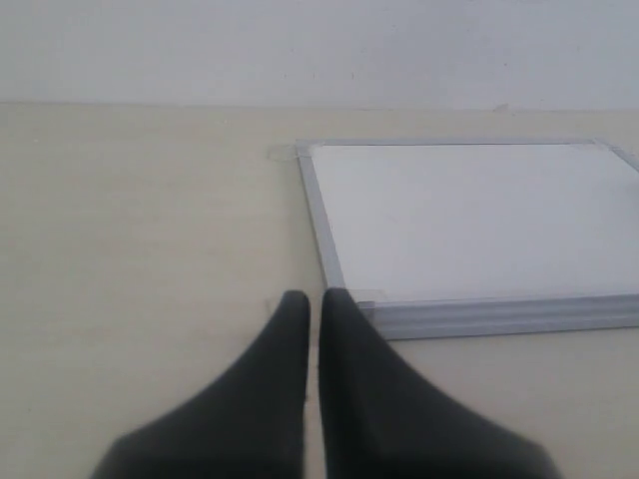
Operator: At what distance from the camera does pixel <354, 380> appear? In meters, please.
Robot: 0.076 meters
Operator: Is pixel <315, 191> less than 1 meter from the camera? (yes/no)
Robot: yes
